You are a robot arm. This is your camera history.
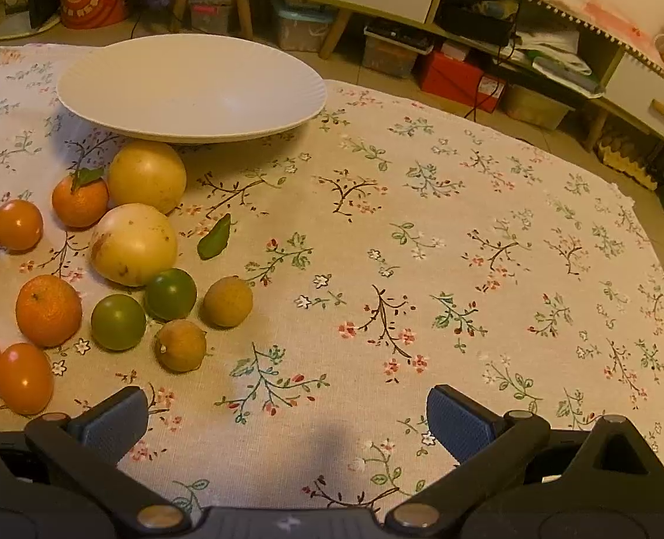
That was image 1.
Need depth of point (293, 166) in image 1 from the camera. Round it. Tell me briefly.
Around 32cm.
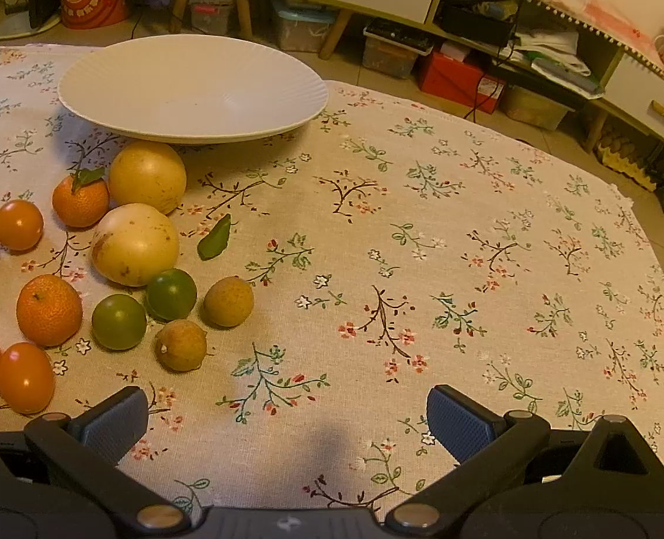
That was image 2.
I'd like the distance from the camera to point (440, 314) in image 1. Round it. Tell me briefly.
26cm, roughly.
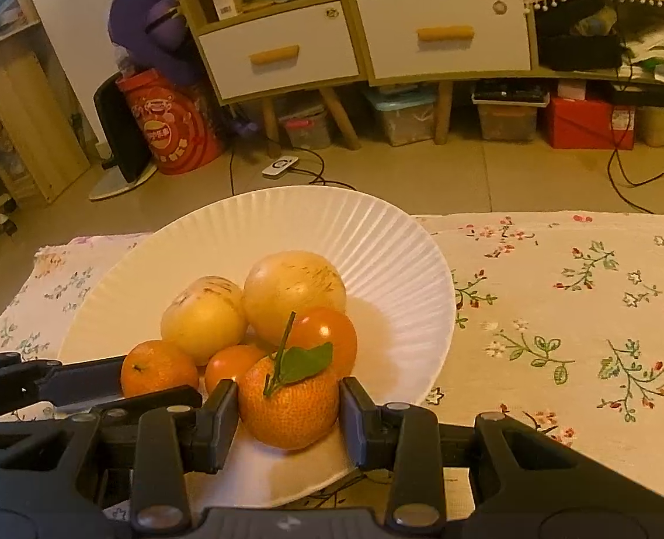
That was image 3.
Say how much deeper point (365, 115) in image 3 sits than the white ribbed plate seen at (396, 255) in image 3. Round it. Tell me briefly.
88cm farther.
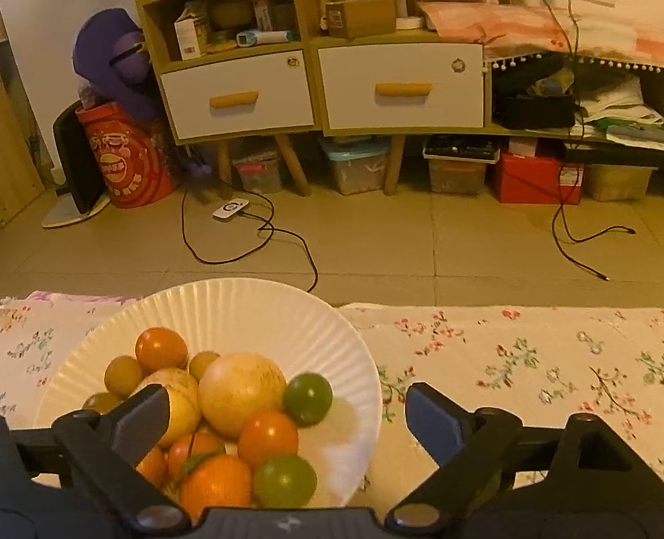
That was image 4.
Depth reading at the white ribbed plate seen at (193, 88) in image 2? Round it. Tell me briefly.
Roughly 35cm.
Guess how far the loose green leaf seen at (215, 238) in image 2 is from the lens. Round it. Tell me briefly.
It's 26cm away.
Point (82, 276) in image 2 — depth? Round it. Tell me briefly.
23cm from the camera.
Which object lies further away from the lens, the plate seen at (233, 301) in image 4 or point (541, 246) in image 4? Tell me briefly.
Point (541, 246) in image 4, it's more distant.
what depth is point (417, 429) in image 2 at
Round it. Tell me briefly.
21cm.
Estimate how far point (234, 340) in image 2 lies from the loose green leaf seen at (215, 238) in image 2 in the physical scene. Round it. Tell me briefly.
About 7cm.
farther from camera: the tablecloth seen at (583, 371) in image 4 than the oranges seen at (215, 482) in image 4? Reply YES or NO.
YES
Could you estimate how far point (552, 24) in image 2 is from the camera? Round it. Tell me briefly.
That's 94cm.
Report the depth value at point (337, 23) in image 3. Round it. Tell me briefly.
Approximately 84cm.
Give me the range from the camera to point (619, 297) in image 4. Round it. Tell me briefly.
It's about 73cm away.
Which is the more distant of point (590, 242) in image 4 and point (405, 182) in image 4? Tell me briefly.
The more distant is point (405, 182) in image 4.
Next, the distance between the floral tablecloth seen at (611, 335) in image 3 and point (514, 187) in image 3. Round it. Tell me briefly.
Best guess: 73cm.
